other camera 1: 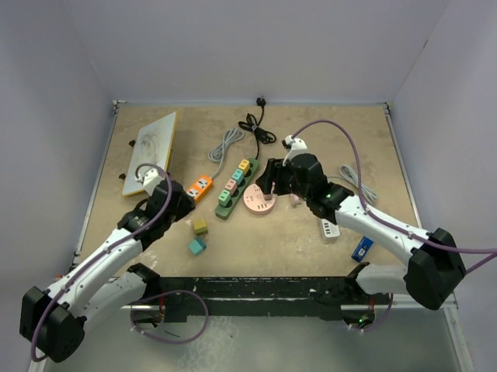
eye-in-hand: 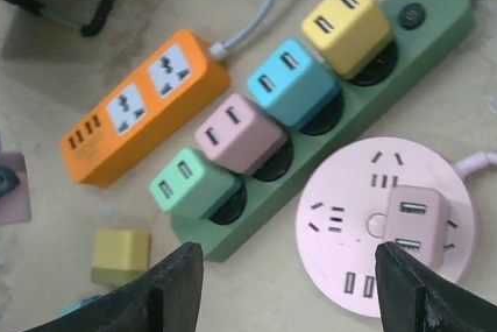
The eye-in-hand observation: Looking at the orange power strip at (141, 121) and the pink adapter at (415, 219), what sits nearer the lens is the pink adapter.
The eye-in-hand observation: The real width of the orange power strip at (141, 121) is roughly 6 cm.
